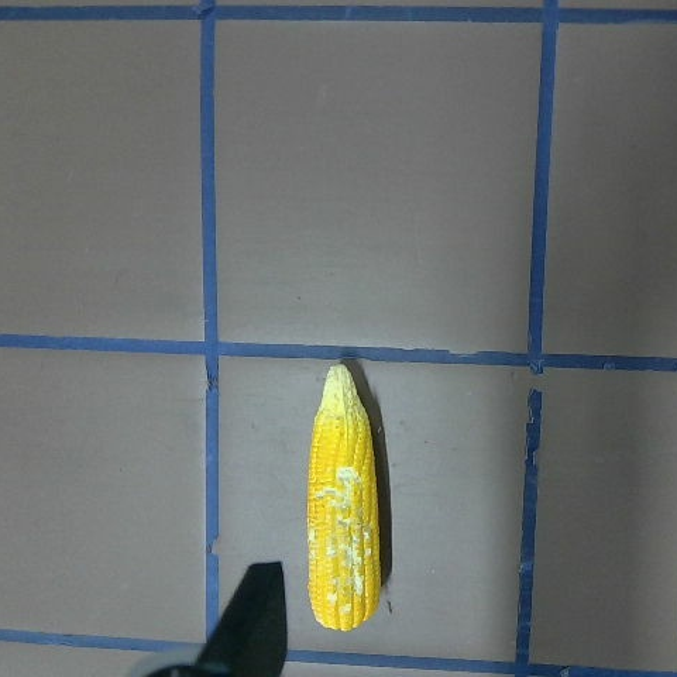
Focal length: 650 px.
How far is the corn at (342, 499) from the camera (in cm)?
46.4
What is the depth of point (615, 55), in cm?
44.6
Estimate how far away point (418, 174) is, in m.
0.463
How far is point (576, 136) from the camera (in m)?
0.454
